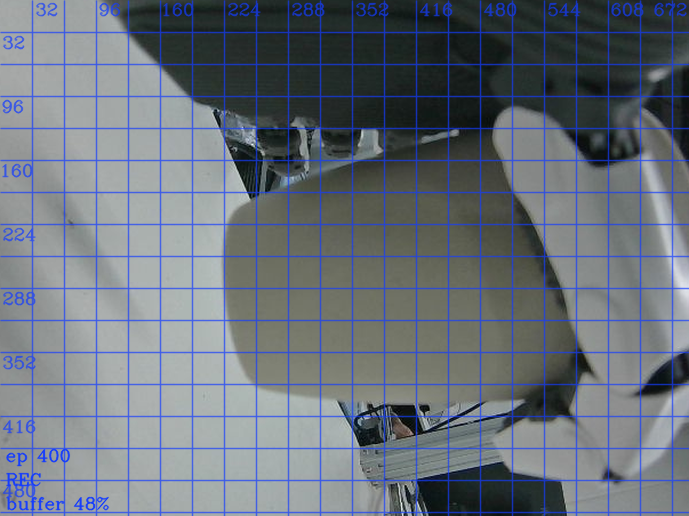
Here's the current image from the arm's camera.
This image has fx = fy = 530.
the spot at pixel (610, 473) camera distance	0.10 m
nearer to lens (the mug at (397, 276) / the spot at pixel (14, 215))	The mug at (397, 276)
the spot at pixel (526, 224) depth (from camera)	0.10 m
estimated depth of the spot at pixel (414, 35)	0.07 m
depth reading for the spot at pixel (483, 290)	0.10 m
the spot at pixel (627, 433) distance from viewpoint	0.09 m
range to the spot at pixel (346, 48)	0.08 m
